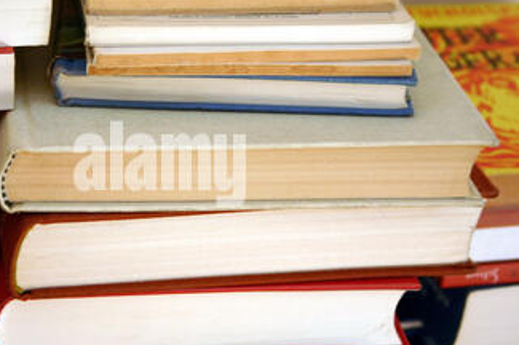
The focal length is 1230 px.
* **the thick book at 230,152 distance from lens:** 0.403 m
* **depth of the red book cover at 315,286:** 0.430 m
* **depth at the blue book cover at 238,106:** 0.418 m
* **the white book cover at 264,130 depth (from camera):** 0.409 m
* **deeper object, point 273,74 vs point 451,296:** point 451,296
